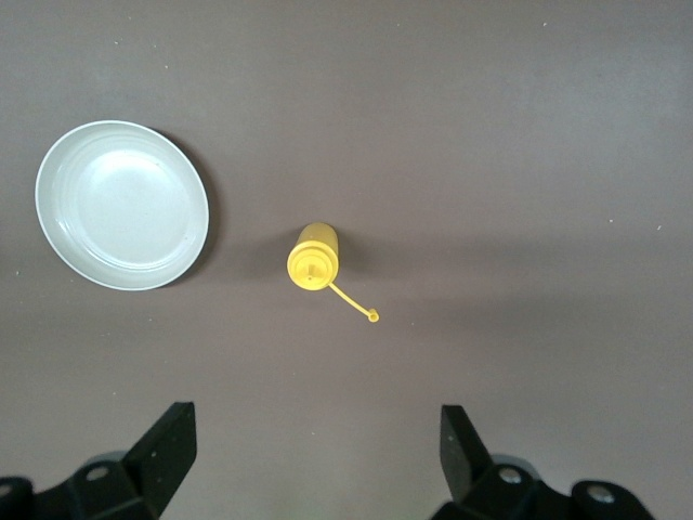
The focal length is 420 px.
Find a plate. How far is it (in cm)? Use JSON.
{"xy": [123, 210], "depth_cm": 50.4}
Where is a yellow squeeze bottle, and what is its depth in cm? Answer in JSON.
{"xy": [314, 257], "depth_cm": 37.7}
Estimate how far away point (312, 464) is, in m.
0.60
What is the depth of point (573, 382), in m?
0.58
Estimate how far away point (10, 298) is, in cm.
53.4
